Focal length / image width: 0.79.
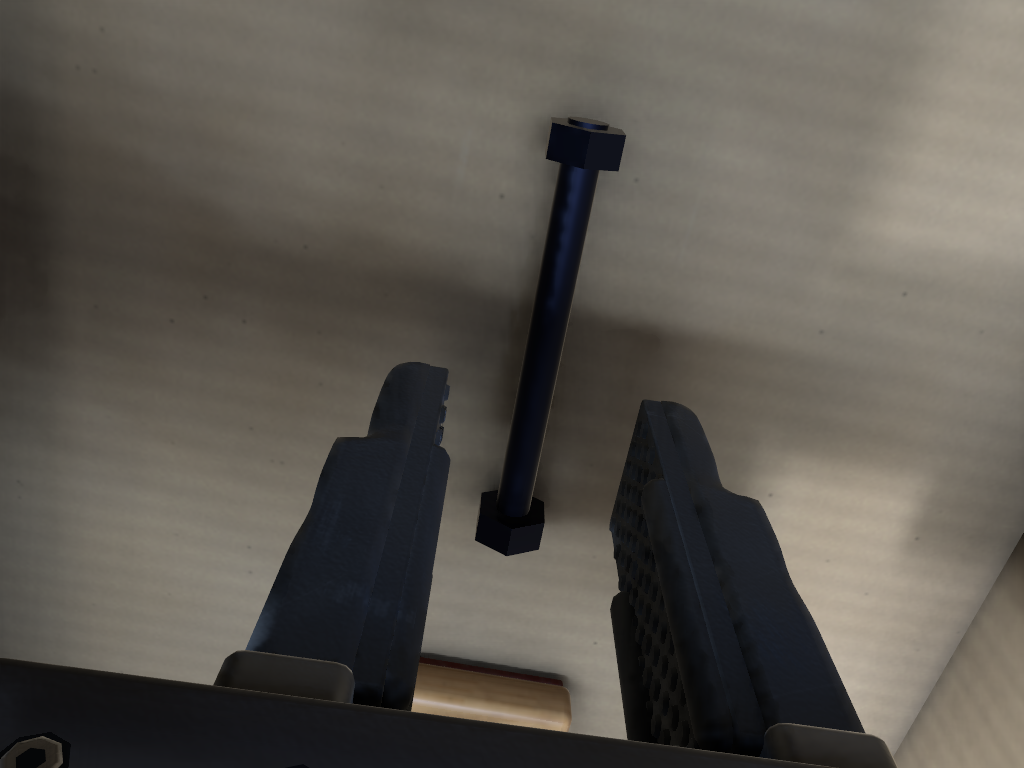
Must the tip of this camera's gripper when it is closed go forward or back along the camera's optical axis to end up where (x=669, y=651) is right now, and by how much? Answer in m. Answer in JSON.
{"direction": "back", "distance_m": 0.047}

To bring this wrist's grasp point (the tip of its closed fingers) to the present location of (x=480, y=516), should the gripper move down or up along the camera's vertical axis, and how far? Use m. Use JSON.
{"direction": "down", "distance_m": 0.020}

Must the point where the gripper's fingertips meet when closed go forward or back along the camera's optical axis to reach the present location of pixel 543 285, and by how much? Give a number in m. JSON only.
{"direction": "forward", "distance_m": 0.022}

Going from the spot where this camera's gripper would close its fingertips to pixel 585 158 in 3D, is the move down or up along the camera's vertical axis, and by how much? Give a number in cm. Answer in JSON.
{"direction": "up", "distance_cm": 5.6}

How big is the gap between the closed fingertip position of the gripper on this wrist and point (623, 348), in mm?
51

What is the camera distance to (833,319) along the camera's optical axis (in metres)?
0.190

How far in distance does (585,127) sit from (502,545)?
0.321 feet

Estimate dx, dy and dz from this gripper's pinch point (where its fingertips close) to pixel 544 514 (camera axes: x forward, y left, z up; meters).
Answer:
(0.062, -0.005, -0.022)

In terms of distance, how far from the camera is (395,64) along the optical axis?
168mm

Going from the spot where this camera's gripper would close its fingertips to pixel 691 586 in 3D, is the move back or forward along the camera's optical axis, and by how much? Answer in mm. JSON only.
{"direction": "back", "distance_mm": 52}

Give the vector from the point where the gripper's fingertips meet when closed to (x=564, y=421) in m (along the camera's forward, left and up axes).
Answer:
(0.050, -0.009, 0.003)

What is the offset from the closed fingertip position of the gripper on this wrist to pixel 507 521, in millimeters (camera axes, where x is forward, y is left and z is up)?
(43, 5, -21)

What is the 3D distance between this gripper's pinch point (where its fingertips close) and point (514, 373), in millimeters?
47

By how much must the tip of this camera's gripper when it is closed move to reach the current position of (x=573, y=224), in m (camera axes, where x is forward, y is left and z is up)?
(0.015, -0.009, 0.045)

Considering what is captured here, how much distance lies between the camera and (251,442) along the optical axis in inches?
8.19

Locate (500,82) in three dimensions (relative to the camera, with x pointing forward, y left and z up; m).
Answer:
(0.169, 0.002, 0.063)

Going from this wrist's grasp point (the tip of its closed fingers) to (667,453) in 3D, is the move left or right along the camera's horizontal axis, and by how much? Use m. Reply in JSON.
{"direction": "right", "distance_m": 0.021}

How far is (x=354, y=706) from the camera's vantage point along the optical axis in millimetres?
64
